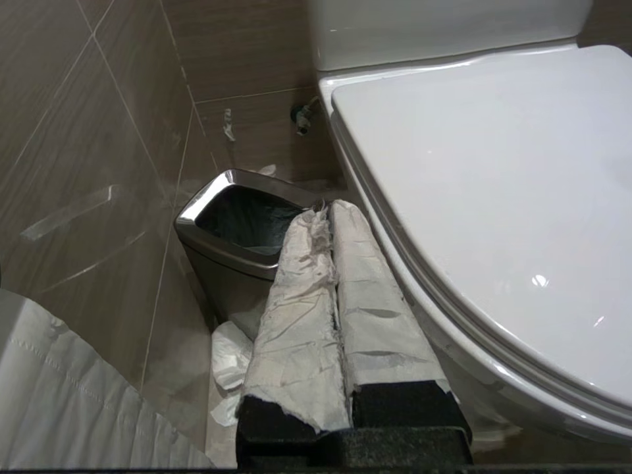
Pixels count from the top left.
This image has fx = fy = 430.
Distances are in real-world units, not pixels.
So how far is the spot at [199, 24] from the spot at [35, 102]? 563 millimetres
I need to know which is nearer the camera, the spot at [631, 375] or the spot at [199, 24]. the spot at [631, 375]
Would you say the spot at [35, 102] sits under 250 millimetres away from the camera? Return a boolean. false
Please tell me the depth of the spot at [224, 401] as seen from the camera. 757 millimetres
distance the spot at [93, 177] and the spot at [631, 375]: 549 millimetres
